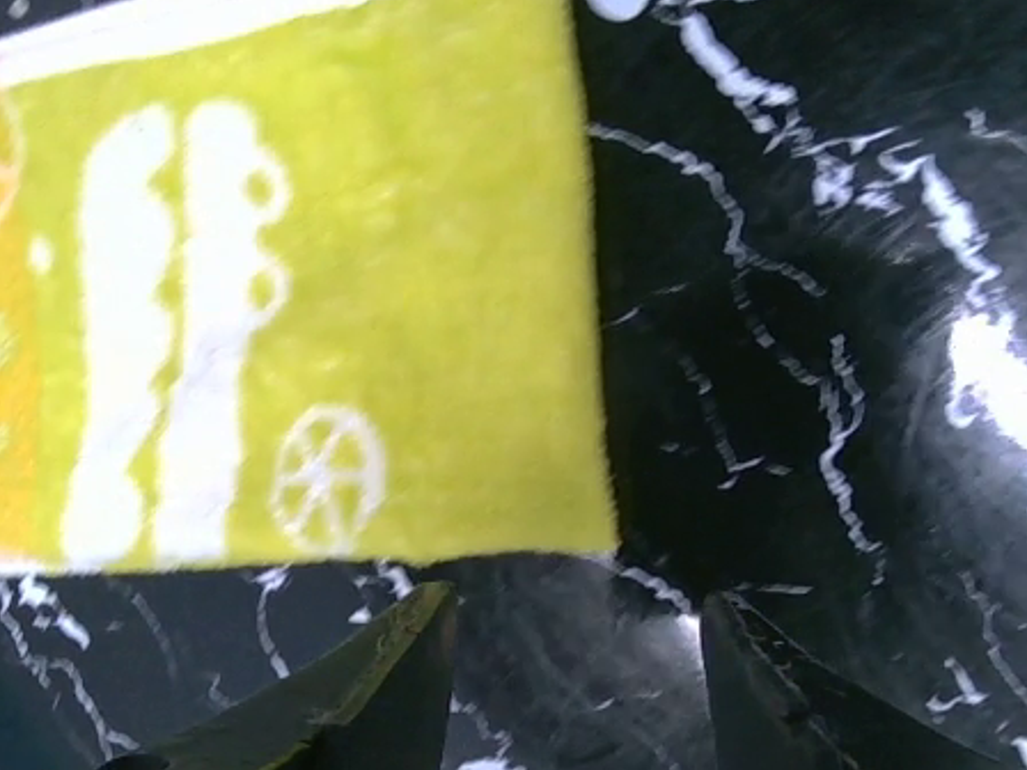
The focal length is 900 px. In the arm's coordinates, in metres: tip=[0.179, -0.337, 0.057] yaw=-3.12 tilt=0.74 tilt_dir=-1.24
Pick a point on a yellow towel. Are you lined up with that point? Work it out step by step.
Yellow towel: pixel (223, 253)
Going straight down, the gripper lands at: (638, 557)
Error right in the picture ≈ -0.091 m
Error up in the picture ≈ 0.063 m
Picture right, in the arm's axes = (cos(yaw), sin(yaw)) = (cos(-3.12), sin(-3.12)) = (-1.000, -0.022)
Picture up, in the arm's axes = (-sin(yaw), cos(yaw)) = (0.022, -1.000)
Move = error right × picture right + error up × picture up = -0.091 × (-1.000, -0.022) + 0.063 × (0.022, -1.000) = (0.092, -0.061) m
Target = tip + move = (0.179, -0.337) + (0.092, -0.061) = (0.271, -0.398) m
Length of the move = √(0.092² + (-0.061)²) = 0.110 m
Lined up (within 0.02 m)? 0.110 ≥ 0.02, so no
